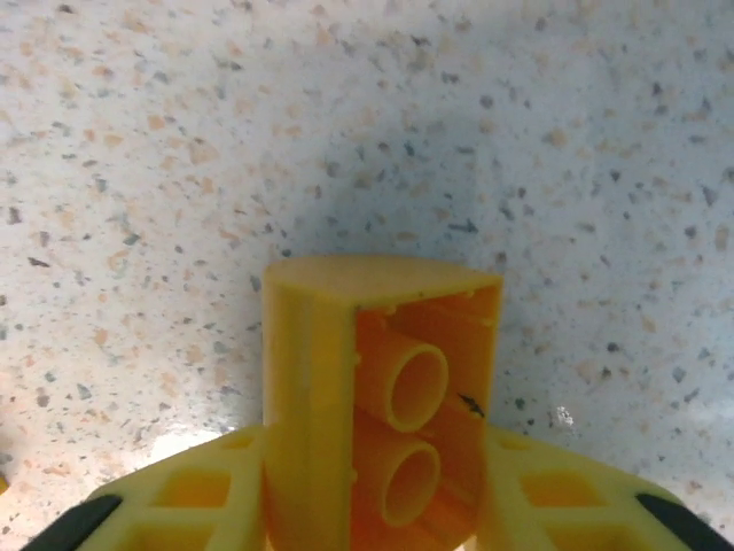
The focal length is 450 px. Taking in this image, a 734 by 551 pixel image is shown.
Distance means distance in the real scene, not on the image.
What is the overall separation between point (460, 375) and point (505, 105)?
48 millimetres

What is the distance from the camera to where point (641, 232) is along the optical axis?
83 millimetres

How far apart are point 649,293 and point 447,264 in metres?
0.040

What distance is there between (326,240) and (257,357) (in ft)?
0.093

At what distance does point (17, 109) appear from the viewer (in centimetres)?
8.5

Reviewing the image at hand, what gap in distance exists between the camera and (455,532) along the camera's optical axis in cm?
7.6

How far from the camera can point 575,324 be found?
0.286 feet

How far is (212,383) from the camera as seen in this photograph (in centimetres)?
9.4

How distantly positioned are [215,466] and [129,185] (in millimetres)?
55

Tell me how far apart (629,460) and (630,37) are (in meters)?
0.081

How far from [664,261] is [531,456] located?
1.76 inches

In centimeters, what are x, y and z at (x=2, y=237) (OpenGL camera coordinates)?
(-7.4, 0.9, -9.0)

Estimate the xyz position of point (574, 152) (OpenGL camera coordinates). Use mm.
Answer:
(37, 23, -81)

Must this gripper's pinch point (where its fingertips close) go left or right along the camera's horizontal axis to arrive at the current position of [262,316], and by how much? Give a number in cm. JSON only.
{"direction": "left", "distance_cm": 2.3}

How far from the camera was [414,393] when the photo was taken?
0.072m

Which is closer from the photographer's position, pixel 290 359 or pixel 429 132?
pixel 290 359

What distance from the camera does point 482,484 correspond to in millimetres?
65

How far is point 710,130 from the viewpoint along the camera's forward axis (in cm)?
7.9

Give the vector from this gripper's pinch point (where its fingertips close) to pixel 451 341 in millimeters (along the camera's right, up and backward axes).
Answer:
(13, 24, 17)

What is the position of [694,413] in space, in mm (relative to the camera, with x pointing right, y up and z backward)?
(66, -27, -89)

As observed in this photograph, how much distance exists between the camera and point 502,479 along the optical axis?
0.067 m

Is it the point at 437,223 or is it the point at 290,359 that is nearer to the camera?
the point at 290,359

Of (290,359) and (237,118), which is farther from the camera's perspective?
(237,118)

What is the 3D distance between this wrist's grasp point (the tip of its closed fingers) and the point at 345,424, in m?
0.039
